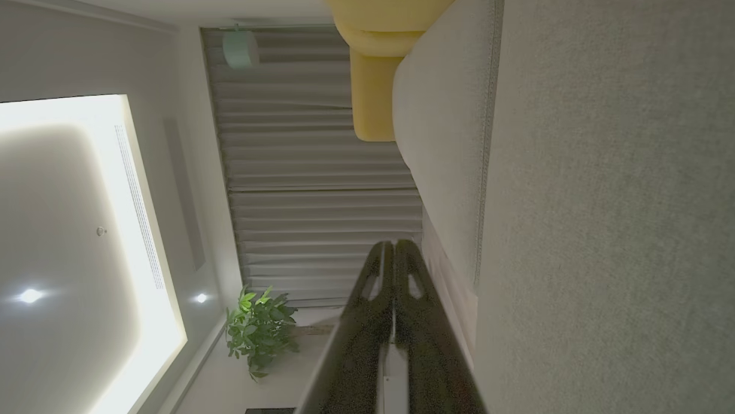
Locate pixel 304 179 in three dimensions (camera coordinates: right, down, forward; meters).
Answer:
(-0.643, -0.279, 3.866)

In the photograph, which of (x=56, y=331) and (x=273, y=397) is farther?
(x=273, y=397)

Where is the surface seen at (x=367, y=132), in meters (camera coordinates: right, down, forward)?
(0.003, -0.566, 2.847)

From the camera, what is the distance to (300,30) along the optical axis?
11.346 ft

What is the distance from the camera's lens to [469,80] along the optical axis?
1.909 feet

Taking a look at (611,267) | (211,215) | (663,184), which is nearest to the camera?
(663,184)

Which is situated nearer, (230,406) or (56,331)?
(56,331)

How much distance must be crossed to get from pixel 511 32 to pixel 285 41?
3546mm

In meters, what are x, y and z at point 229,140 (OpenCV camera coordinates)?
(-1.353, -0.651, 3.756)

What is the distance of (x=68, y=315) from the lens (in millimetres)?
2408

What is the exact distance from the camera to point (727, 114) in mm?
119

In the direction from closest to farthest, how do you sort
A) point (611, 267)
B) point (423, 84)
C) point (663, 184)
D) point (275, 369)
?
point (663, 184), point (611, 267), point (423, 84), point (275, 369)

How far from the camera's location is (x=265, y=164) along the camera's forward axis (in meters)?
3.825

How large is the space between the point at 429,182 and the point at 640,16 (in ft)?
2.396

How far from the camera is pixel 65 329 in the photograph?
2370mm

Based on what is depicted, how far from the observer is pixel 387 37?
5.258 ft

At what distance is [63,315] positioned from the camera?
2364 mm

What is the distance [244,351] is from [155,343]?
2.445 ft

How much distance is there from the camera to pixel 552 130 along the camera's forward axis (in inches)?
9.46

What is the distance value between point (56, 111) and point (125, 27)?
3.020 feet

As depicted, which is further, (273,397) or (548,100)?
(273,397)

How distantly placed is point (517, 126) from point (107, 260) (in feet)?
10.611

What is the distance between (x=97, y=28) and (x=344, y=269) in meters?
2.912
